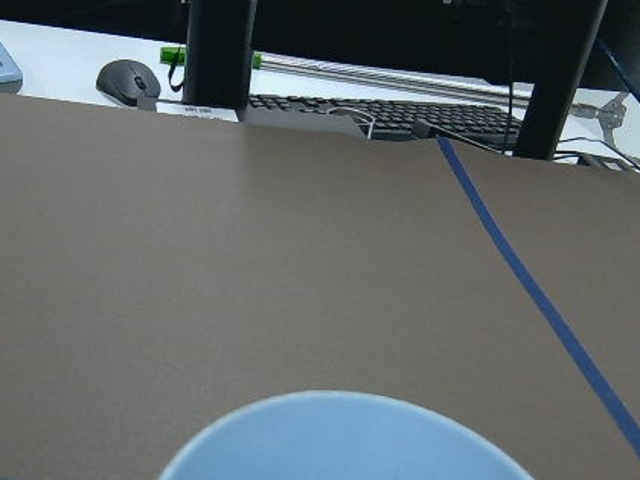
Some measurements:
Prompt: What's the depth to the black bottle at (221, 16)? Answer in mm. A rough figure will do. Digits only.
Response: 675

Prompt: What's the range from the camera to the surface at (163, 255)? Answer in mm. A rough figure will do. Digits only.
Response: 365

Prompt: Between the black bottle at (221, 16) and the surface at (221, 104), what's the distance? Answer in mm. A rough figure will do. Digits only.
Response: 84

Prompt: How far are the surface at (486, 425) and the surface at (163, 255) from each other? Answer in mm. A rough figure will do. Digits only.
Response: 181

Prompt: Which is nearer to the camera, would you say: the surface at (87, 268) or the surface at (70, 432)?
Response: surface at (70, 432)

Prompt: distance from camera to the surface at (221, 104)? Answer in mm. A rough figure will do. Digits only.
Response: 711

